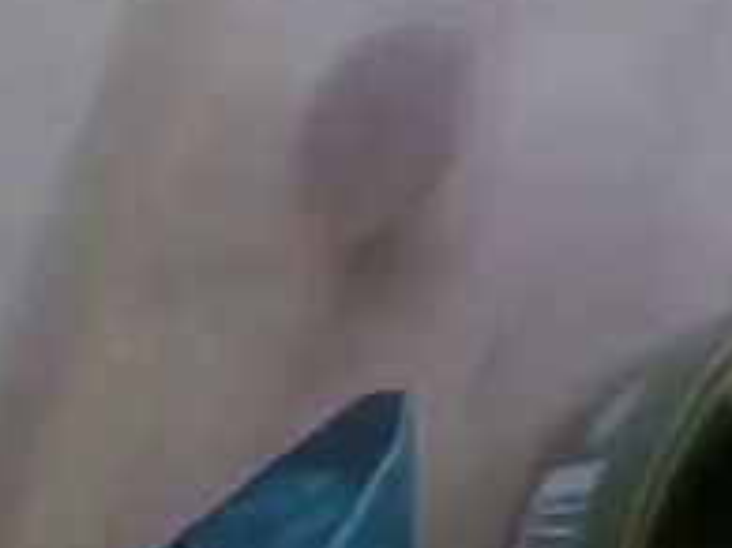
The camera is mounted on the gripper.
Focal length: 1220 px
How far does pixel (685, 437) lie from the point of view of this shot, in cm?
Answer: 10.0 centimetres.
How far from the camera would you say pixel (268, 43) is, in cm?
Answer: 13.3 centimetres.
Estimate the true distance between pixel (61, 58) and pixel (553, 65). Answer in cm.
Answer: 5.4 centimetres.
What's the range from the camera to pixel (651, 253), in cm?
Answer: 13.8 centimetres.
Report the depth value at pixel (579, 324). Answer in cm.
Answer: 13.4 centimetres.
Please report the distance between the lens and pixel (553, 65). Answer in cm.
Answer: 14.0 centimetres.
